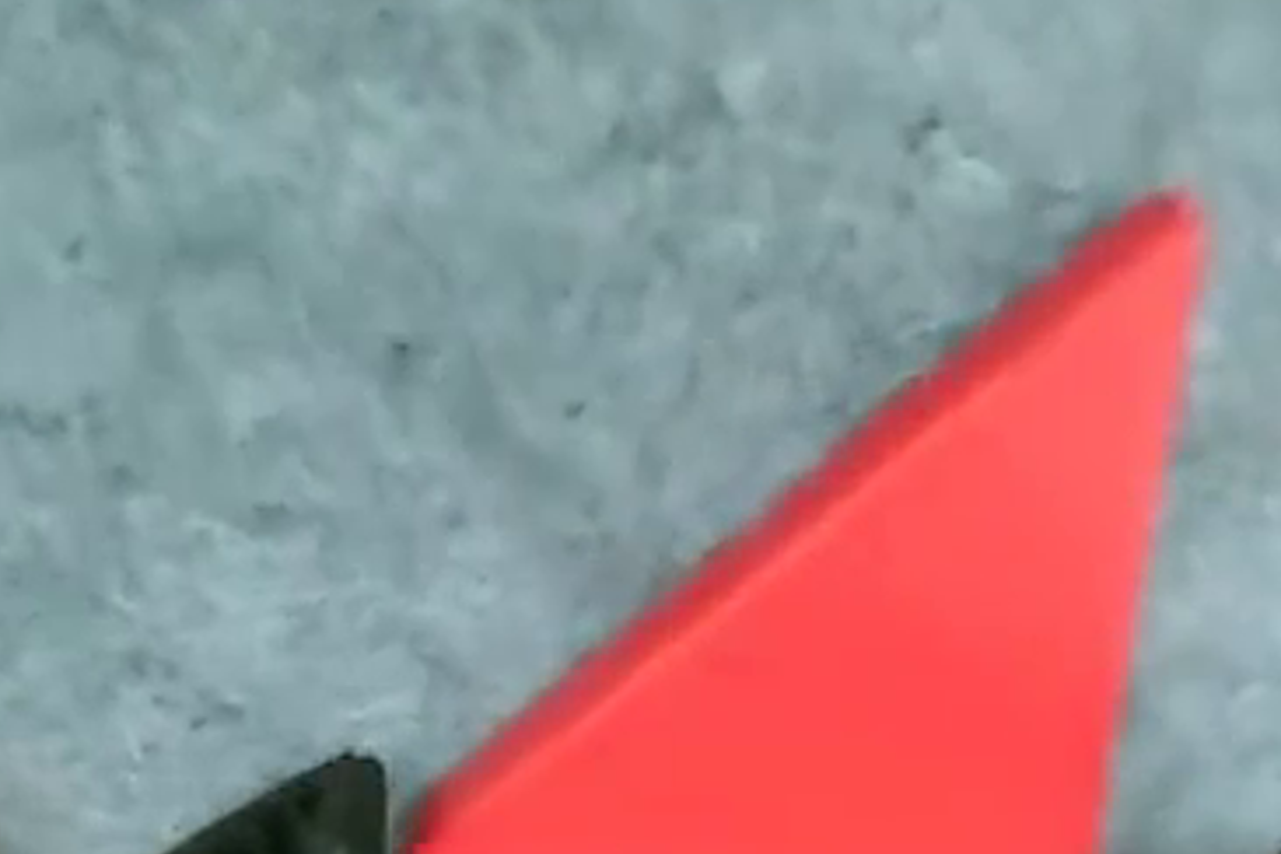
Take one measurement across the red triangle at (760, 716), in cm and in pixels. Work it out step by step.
True span ≈ 4.0 cm
Opposite edges: (564, 682), (1105, 778)
Apparent span = √((1105 − 564)² + (778 − 682)²) = 549 px
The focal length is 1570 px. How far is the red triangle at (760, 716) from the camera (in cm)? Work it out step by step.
Depth = focal length × true span / apparent span = 1570 × 4.0 / 549 = 11.4 cm
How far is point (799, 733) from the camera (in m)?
0.112
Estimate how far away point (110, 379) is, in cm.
11.1
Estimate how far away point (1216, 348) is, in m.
0.108
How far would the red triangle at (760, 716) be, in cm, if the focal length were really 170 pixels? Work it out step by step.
Depth = focal length × true span / apparent span = 170 × 4.0 / 549 = 1.2 cm
